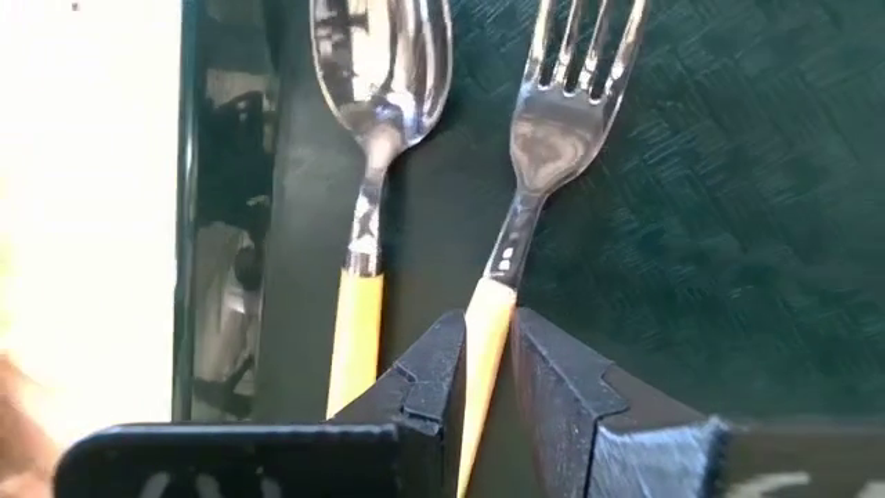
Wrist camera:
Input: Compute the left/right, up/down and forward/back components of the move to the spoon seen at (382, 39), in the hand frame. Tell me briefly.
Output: Shift 1.1 inches to the left, 2.6 inches up and 1.3 inches forward.
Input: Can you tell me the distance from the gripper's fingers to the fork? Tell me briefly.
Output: 2.1 inches, roughly.
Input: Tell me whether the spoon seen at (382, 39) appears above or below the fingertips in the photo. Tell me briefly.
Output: In the photo, the spoon seen at (382, 39) is above the fingertips.
